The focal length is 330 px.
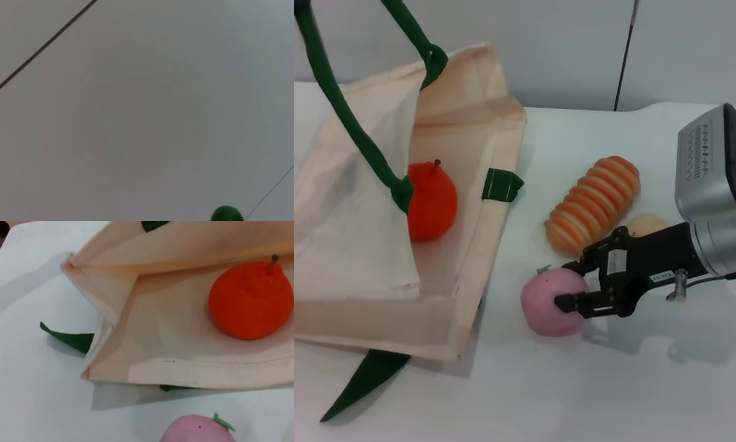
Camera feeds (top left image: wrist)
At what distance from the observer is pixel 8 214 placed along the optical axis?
298 millimetres

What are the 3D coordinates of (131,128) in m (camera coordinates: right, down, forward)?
(-0.016, 0.018, 0.336)

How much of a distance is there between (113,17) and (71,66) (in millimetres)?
57

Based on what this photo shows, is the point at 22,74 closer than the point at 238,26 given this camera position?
Yes

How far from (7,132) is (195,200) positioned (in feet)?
0.785

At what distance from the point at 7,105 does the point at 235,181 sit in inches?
11.61

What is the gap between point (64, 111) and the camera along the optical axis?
0.973 ft

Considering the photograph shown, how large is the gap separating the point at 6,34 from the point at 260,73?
11.38 inches

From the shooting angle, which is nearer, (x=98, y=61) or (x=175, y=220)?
(x=98, y=61)

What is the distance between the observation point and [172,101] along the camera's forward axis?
13.90 inches

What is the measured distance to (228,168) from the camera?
1.381 feet

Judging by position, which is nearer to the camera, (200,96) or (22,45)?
(22,45)

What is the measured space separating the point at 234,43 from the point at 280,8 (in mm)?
76

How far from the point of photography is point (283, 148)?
0.460 metres

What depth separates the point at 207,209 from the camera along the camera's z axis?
42.3cm

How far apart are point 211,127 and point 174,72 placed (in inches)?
3.43

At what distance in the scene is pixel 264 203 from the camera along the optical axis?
0.469 meters

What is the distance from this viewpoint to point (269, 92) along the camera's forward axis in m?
0.422

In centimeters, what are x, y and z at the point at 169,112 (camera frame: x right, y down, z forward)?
(2.4, 0.2, 35.4)

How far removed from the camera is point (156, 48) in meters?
0.326

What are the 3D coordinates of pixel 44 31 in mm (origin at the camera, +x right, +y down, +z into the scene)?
(-82, -63, 268)
